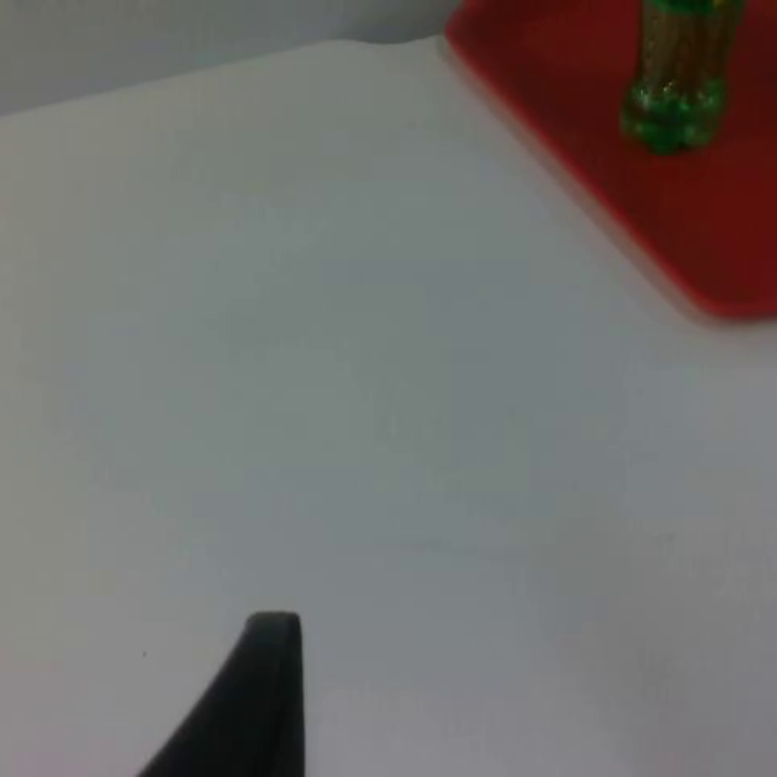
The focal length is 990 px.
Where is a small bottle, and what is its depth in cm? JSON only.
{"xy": [672, 109], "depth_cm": 60.2}
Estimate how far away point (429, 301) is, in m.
0.564
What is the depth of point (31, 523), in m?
0.489
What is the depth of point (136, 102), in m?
0.725
